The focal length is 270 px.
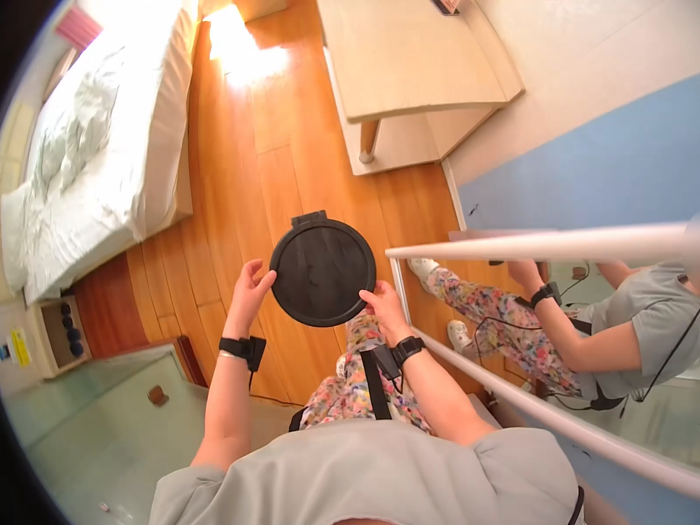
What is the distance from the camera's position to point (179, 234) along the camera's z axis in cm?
114.2

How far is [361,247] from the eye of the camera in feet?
1.92

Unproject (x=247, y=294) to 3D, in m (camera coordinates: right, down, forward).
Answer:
(-0.193, 0.059, 0.476)

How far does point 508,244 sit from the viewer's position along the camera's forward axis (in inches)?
28.30

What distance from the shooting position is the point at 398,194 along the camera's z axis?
113.5cm

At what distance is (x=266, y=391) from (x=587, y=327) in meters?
1.30

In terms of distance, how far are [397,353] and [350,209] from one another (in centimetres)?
75.4

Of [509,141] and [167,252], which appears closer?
[509,141]

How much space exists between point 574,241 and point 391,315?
544mm

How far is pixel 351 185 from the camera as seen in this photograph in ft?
3.65

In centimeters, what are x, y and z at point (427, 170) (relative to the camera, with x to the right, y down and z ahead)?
(33.9, -41.7, 112.3)

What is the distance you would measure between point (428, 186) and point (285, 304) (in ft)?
2.83

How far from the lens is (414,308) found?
1180 mm

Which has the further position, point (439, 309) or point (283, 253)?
point (439, 309)

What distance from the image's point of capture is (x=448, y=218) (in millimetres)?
1136

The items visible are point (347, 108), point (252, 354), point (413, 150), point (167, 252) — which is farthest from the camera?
point (167, 252)

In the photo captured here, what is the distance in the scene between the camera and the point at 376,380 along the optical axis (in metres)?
0.54

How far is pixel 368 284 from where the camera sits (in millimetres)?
582

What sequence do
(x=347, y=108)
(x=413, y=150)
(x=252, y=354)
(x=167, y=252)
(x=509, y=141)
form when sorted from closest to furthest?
(x=252, y=354), (x=347, y=108), (x=509, y=141), (x=413, y=150), (x=167, y=252)

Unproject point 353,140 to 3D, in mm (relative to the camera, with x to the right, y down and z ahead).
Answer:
(3, -500, 1028)

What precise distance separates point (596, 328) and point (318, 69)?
148.4 cm

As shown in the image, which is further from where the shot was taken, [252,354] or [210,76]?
[210,76]

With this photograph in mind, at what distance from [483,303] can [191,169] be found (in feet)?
4.62
